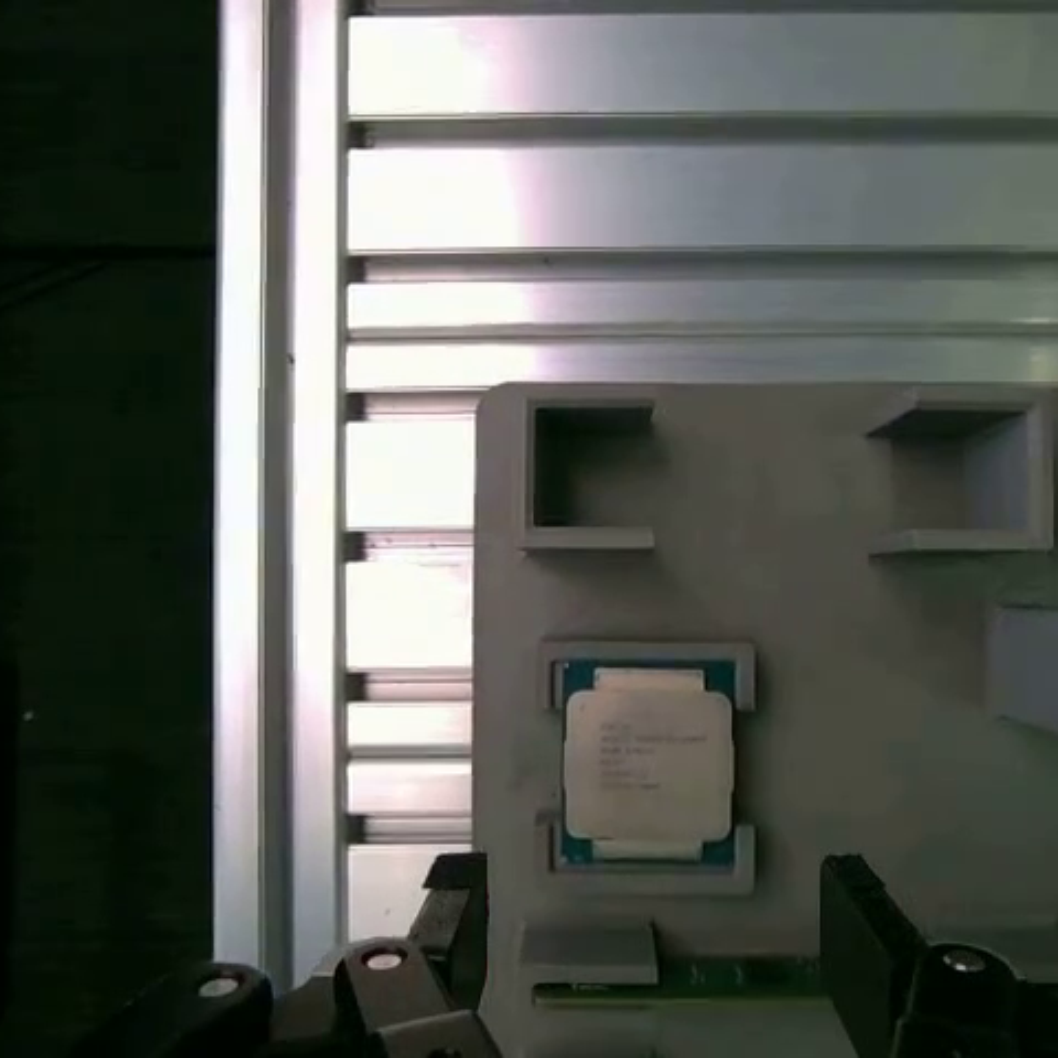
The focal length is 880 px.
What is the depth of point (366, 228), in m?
0.253
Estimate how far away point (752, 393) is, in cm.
24.4
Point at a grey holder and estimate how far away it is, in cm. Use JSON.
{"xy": [968, 446], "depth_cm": 23.6}
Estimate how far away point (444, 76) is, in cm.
25.4
